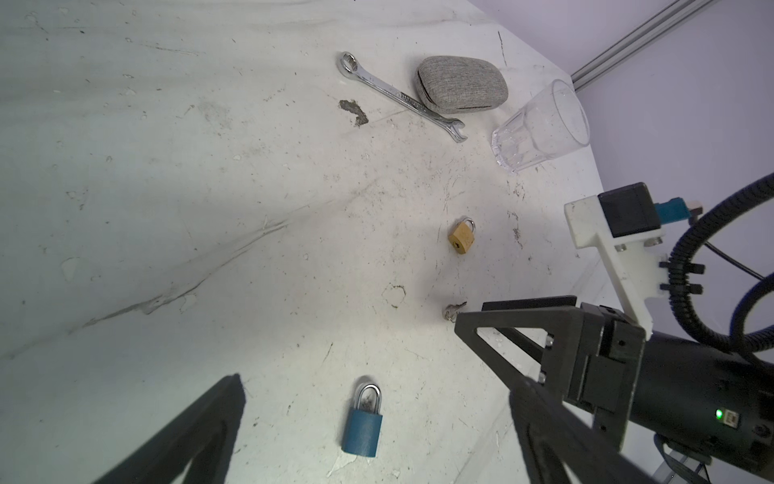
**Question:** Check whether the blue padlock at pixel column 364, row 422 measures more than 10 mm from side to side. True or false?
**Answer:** True

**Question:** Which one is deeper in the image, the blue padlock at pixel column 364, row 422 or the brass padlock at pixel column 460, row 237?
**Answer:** Farther: the brass padlock

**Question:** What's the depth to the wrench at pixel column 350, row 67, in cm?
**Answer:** 27.4 cm.

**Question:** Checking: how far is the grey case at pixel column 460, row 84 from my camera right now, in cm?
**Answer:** Estimated at 31.2 cm.

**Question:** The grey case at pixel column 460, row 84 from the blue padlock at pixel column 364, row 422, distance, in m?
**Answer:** 0.327 m or so.

